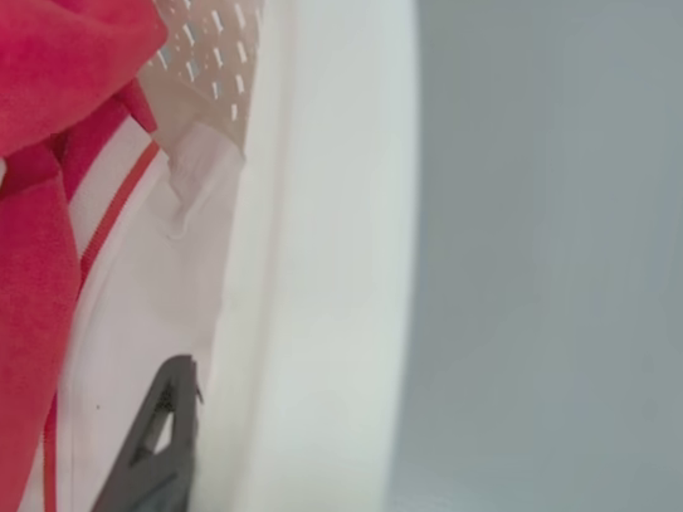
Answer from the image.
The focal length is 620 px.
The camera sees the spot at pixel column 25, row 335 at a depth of 0.135 m.
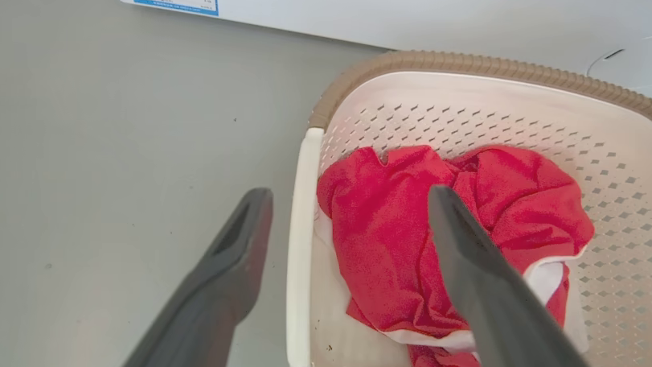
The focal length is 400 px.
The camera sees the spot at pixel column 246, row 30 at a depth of 0.368 m.
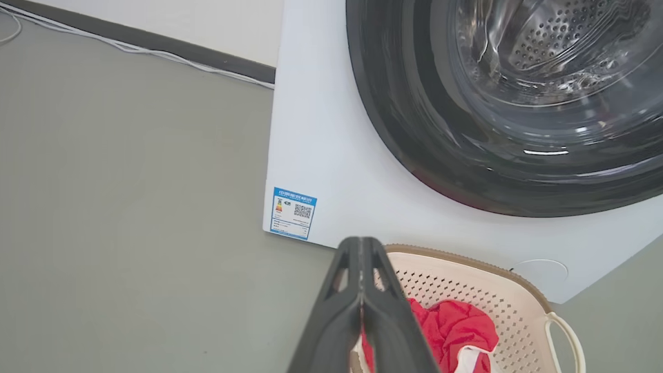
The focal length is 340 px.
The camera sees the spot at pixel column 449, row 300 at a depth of 0.490 m.
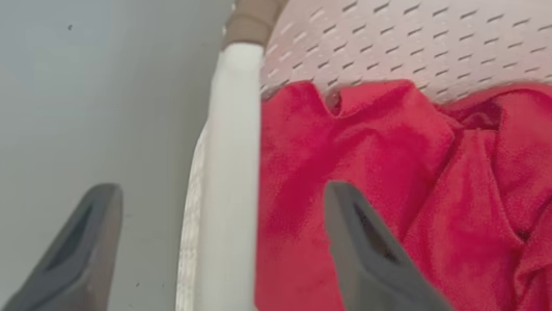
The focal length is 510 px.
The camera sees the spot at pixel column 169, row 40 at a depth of 0.253 m.
